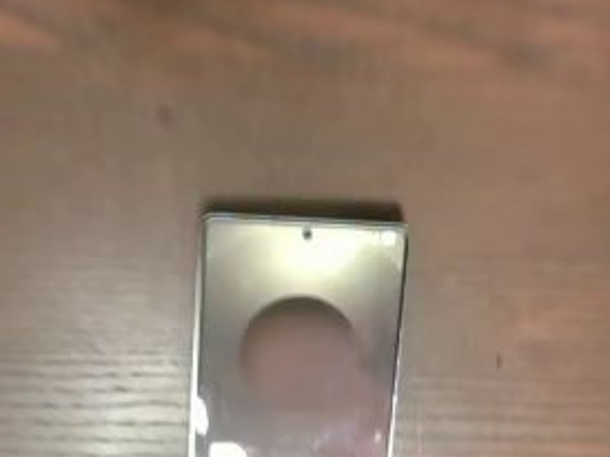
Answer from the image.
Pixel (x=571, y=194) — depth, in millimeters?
~283 mm
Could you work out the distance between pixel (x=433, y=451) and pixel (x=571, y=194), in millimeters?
~118 mm
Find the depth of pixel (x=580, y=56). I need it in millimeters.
~275 mm
